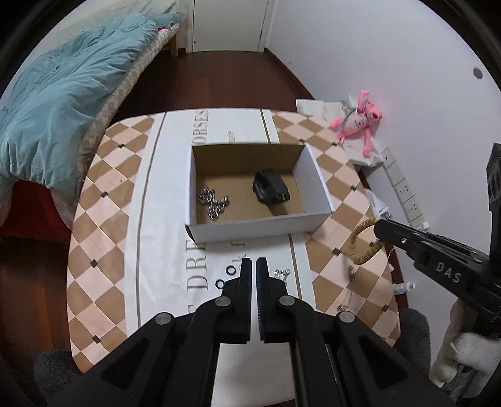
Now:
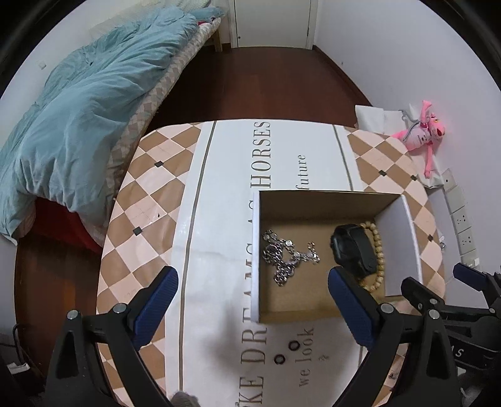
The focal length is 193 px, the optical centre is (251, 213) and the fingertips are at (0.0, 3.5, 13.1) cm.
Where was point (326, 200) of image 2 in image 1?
[246, 152]
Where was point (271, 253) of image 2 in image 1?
[205, 196]
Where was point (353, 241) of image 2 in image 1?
[266, 179]
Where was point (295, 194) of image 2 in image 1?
[220, 147]
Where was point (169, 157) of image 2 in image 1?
[129, 140]
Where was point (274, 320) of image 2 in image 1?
[203, 227]
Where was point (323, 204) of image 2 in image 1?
[242, 156]
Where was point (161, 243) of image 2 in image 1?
[122, 200]
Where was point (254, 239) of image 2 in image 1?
[187, 178]
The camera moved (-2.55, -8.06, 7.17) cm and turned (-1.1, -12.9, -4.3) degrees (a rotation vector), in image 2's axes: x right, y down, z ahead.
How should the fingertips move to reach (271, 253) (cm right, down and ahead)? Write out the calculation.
Same point in image 1: (205, 196)
Lens distortion: small
Corrected for the turn = (205, 196) rotated by (1.1, 12.9, 4.3) degrees = (251, 191)
Shift in y = 191 - 253 = -62 px
Pixels from centre = 191 - 213 = -22 px
Depth = (focal length * move down - pixels from centre * move ahead) / shift = (193 * (-8.06) - (-22) * 7.17) / (-62) = (-1555.58 - (-157.74)) / (-62) = -1397.84 / (-62) = 22.5 cm
Right of the camera ~ 2.3 cm
Down from the camera ~ 4.9 cm
Offset = (right, down, depth) - fingertips = (2.3, 4.9, 22.5) - (0.0, 3.5, 13.1) = (2.3, 1.4, 9.4) cm
Would the fingertips close on that exact spot? no
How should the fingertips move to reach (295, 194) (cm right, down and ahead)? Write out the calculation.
Same point in image 1: (220, 147)
Lens distortion: too large to triangulate
Estimated depth ~ 18.6 cm
Right of the camera = (x - centre x) * depth / focal length = (295 - 251) * 18.6 / 193 = 4.2 cm
Down from the camera = (y - centre y) * depth / focal length = (194 - 213) * 18.6 / 193 = -1.8 cm
Offset = (right, down, depth) - fingertips = (4.2, -1.8, 18.6) - (0.0, 3.5, 13.1) = (4.2, -5.3, 5.5) cm
Would the fingertips close on that exact spot? no
